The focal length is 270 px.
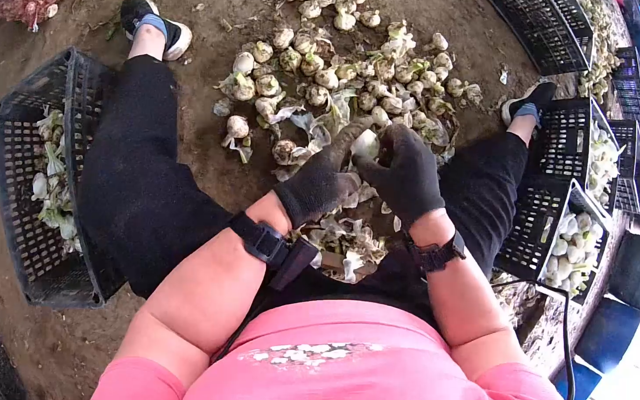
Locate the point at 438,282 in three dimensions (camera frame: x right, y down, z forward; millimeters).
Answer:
(147, 103, 303)

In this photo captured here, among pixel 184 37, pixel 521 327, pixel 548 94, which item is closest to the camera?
pixel 184 37

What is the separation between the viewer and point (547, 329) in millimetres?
762

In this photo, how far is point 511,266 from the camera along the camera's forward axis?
56.7 centimetres

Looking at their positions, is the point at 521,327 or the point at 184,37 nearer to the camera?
the point at 184,37

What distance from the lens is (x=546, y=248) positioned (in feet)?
1.549

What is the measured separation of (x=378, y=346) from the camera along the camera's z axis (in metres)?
0.207

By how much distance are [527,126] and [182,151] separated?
867 mm

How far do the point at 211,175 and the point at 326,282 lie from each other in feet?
1.129

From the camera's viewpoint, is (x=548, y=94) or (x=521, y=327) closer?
(x=548, y=94)

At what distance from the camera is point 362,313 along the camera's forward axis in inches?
10.98

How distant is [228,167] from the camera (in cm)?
54.7

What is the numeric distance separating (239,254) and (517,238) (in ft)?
2.256

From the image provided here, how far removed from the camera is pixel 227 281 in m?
0.264

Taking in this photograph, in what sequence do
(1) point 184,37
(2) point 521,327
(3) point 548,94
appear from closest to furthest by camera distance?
1. (1) point 184,37
2. (3) point 548,94
3. (2) point 521,327

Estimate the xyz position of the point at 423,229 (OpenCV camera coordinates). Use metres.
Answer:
(0.122, 0.034, 0.302)

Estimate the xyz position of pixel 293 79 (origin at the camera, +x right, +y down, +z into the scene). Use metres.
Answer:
(-0.058, -0.255, 0.533)

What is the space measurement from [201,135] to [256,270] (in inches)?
14.62

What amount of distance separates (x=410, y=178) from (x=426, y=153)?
0.037m

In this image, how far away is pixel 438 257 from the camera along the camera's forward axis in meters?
0.297

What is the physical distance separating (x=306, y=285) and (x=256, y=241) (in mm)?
102

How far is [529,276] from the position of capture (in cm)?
47.9
